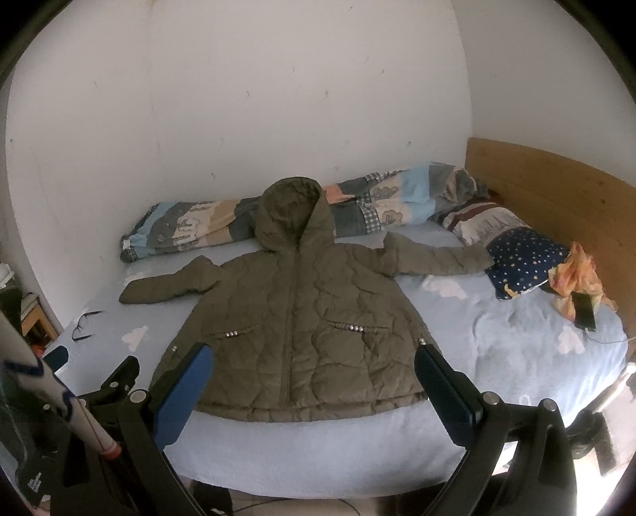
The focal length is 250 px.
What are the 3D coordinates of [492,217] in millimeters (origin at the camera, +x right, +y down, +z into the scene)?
(726, -232, 771)

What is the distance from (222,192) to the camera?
4.489 feet

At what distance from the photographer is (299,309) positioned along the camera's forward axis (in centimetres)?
54.2

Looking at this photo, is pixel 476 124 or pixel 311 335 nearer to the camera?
pixel 311 335

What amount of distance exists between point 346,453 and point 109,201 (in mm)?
1342

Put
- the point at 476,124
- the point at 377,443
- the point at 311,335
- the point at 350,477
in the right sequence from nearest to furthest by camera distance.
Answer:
the point at 350,477
the point at 377,443
the point at 311,335
the point at 476,124

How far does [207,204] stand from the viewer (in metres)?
1.188

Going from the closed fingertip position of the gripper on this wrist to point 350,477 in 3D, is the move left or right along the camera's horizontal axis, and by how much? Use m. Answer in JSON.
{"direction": "right", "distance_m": 0.054}

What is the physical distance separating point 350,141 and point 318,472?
1.424m

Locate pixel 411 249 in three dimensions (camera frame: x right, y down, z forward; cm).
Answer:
(29.2, -7.5, 68.5)

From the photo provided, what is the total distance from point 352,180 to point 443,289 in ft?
2.387

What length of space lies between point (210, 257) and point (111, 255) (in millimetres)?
570

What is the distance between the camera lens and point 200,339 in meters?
0.472

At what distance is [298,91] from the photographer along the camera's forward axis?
106.1 cm

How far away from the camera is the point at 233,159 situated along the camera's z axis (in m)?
1.269

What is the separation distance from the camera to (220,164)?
4.197 feet

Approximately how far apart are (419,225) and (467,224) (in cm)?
22.0

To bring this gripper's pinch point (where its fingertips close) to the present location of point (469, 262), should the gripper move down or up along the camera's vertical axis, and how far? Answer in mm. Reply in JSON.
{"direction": "up", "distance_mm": 77}

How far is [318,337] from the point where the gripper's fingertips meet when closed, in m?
0.341

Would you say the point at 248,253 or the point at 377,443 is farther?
the point at 248,253

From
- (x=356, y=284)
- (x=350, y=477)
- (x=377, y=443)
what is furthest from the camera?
(x=356, y=284)

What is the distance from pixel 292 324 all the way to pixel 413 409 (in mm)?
293

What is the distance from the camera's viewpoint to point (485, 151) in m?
0.982

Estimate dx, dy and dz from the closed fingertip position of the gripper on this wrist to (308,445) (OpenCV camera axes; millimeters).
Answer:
(-9, 233, 188)

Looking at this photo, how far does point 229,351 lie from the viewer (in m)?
0.444

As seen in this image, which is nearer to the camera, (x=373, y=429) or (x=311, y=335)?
(x=373, y=429)

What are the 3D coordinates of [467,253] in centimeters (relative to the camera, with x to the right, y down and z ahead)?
(51.3, -7.1, 69.2)
